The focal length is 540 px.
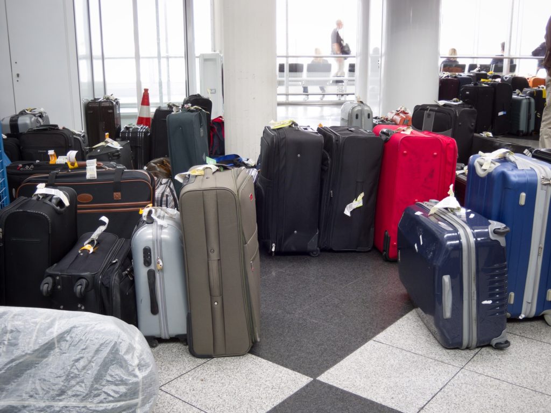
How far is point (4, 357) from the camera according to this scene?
5.08 ft

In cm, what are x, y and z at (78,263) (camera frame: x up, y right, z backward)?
(-25, -86, -236)

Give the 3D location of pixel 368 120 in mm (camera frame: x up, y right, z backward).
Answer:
(933, 1009, -5824)

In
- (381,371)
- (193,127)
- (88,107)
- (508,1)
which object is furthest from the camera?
(508,1)

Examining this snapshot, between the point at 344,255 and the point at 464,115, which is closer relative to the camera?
the point at 344,255

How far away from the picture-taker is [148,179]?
3238 millimetres

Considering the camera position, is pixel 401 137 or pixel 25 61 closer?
pixel 401 137

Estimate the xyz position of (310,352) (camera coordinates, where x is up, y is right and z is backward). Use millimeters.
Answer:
(-655, 156, -2418)

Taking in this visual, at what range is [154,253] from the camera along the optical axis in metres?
2.36

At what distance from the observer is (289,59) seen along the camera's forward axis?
15133mm

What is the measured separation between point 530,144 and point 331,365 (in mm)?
6868

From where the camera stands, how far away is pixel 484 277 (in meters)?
2.34

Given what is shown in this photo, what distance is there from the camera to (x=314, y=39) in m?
15.2

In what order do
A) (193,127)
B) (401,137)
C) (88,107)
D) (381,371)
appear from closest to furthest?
1. (381,371)
2. (401,137)
3. (193,127)
4. (88,107)

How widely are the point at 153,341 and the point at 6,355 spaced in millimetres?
951

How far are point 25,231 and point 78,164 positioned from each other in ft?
3.64

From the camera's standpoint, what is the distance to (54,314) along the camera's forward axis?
5.51 feet

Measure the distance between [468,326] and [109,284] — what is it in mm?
1565

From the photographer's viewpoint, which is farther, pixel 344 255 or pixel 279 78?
pixel 279 78

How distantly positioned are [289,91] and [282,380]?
13712 mm

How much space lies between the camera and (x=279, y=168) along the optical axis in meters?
3.46

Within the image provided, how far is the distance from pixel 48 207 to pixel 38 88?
5447mm

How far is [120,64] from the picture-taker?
425 inches
